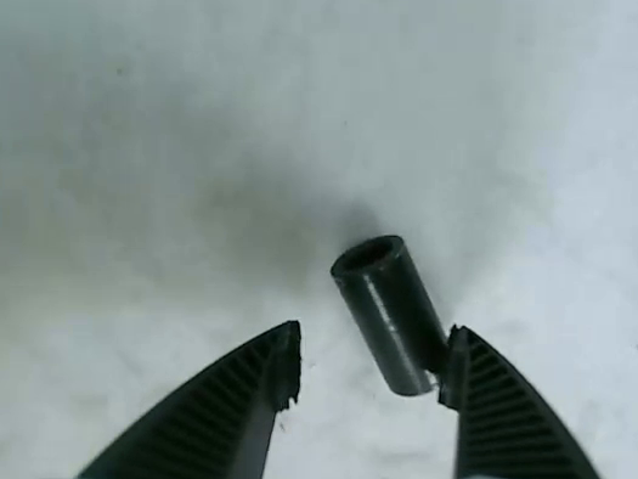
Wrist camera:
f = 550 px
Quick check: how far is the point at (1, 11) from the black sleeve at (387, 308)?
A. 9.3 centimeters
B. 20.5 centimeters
A
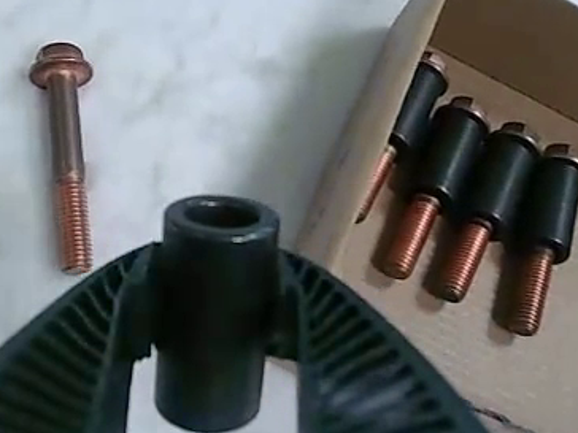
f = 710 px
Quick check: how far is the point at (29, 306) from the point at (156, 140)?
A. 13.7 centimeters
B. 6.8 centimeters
B
